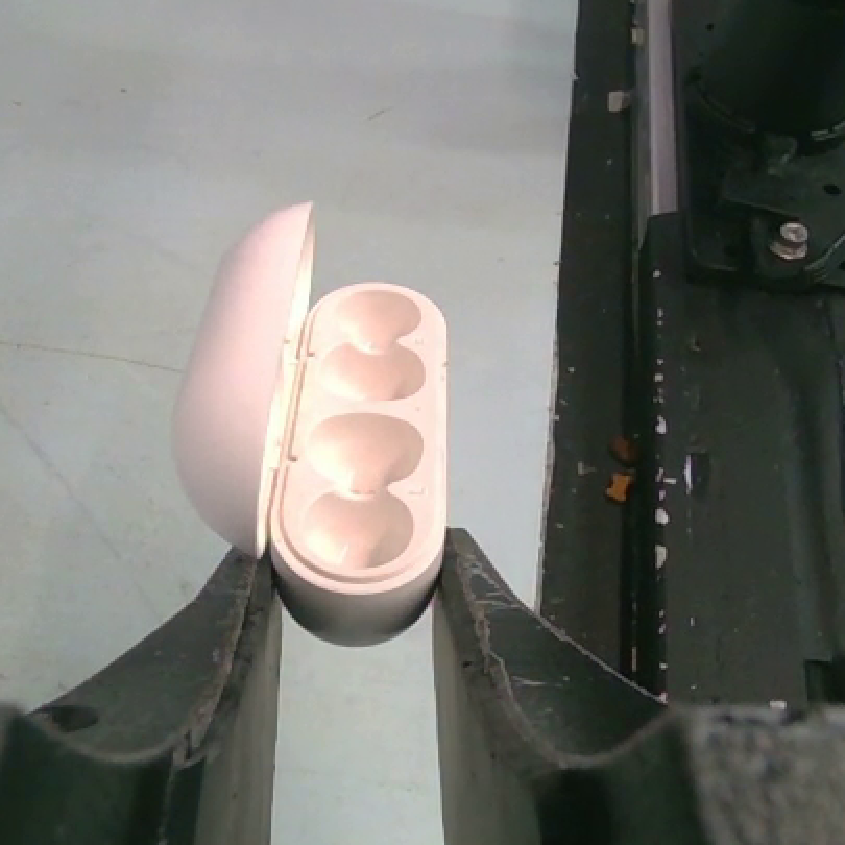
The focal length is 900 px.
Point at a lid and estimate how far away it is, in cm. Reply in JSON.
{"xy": [236, 403], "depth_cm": 11.8}
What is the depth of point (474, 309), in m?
0.316
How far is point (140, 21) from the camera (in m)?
0.409
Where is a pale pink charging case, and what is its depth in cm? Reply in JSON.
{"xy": [366, 426], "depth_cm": 13.2}
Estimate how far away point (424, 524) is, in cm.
12.1
